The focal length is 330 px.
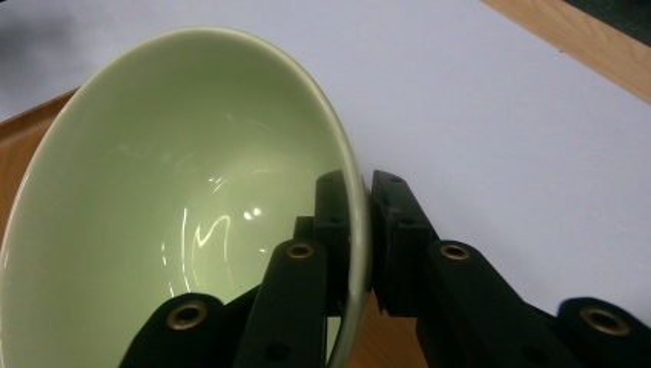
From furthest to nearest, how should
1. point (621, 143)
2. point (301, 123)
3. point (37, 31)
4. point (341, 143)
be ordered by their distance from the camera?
point (37, 31)
point (621, 143)
point (301, 123)
point (341, 143)

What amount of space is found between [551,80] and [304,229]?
292 millimetres

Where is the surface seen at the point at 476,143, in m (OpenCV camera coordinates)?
(0.115, -0.030, 0.251)

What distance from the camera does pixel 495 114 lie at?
10.38 inches

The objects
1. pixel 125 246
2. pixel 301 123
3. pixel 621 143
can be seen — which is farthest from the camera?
pixel 621 143

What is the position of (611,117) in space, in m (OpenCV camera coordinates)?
(0.224, -0.052, 0.258)

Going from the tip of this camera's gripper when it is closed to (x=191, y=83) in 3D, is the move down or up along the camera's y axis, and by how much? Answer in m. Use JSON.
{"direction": "up", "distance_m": 0.050}

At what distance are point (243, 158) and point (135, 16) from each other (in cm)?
28.5

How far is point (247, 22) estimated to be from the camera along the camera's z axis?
0.33 metres

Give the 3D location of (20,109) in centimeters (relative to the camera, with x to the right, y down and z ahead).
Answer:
(-26.2, -6.4, 28.6)

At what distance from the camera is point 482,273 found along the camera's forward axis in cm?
6.3

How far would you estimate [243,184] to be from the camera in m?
0.17

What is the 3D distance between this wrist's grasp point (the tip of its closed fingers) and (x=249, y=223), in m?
0.07

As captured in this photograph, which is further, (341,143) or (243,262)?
(243,262)

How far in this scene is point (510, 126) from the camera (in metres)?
0.26

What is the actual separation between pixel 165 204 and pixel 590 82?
1.100ft

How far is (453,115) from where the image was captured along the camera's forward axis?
26.5 cm

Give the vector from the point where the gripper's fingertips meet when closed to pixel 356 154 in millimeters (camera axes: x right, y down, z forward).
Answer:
(15, -29, 139)

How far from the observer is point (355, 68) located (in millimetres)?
295

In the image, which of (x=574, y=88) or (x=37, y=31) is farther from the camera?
(x=37, y=31)

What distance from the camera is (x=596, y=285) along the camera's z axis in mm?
198

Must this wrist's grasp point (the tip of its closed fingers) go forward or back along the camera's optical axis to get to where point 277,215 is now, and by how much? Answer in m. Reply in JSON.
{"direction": "forward", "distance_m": 0.054}

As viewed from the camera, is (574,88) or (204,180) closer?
(204,180)

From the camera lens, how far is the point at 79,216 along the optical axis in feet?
0.49

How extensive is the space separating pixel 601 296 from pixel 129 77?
0.27m

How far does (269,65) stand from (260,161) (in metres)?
0.07

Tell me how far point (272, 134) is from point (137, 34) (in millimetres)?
266
